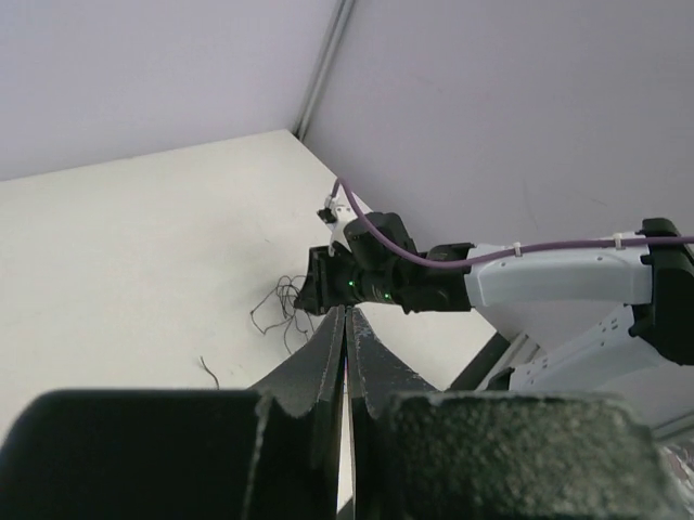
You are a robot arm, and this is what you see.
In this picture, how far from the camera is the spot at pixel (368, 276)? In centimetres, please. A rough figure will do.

54

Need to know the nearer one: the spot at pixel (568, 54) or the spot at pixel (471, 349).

spot at pixel (568, 54)

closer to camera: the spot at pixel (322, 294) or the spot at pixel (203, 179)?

spot at pixel (322, 294)

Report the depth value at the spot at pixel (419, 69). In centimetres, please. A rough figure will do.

85

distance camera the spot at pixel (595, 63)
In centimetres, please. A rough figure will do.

66

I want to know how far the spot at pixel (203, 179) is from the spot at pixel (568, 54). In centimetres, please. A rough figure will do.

68

